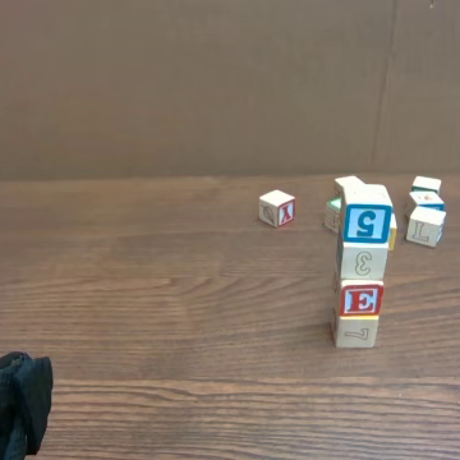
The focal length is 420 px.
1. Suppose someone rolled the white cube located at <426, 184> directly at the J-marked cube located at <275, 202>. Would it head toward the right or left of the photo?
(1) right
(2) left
(2)
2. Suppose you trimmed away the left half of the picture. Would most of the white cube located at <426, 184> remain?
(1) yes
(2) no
(1)
